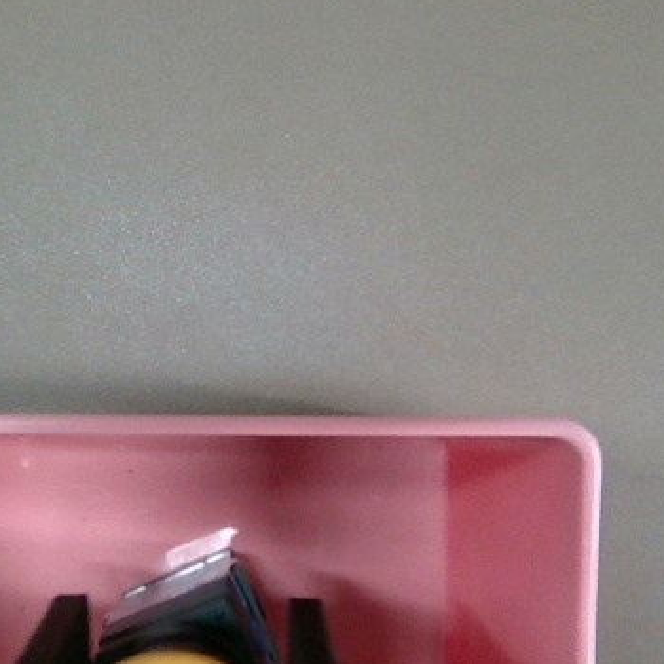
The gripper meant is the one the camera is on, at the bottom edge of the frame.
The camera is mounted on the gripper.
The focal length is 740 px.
### How far is the fingertip position from the pink box at 198,429?
A: 2.1 inches
B: 3.9 inches
A

